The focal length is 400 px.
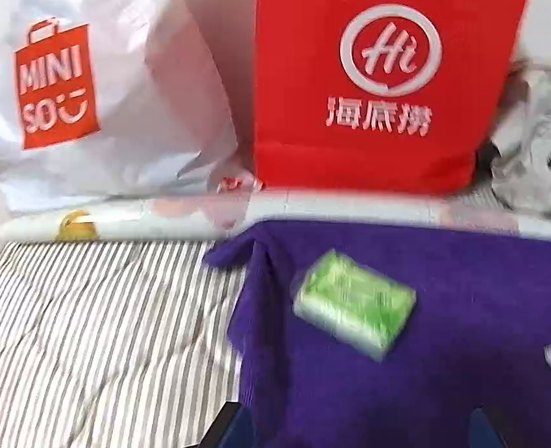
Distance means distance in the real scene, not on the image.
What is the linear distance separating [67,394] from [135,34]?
0.26 m

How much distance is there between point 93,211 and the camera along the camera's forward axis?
0.33 meters

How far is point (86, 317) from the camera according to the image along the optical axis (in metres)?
0.29

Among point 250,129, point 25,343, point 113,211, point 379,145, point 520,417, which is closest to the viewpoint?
point 520,417

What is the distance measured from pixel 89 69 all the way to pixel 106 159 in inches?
3.10

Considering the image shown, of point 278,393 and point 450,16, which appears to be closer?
point 278,393

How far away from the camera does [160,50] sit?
0.27 metres

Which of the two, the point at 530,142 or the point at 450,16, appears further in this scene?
the point at 530,142

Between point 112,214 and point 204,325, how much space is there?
5.25 inches

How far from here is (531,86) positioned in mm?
333

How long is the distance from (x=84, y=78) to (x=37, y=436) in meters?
0.26

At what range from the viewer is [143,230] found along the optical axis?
1.106 feet

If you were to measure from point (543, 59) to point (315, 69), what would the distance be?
239 mm

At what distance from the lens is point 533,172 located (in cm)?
35.3

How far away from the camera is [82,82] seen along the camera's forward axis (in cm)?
26.9

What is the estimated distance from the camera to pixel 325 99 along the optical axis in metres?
0.34

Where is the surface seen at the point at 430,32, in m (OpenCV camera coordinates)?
(0.118, -0.168, 0.292)

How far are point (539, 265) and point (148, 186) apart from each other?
0.36 meters

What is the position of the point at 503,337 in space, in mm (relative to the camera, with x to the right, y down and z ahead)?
(178, 86, 266)

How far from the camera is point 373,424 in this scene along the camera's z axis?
0.22m

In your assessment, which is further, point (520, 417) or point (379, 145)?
point (379, 145)

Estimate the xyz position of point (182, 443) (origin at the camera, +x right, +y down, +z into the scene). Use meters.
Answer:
(-0.064, 0.131, 0.217)

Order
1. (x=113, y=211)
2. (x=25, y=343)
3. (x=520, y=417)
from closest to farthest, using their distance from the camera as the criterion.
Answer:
(x=520, y=417) → (x=25, y=343) → (x=113, y=211)
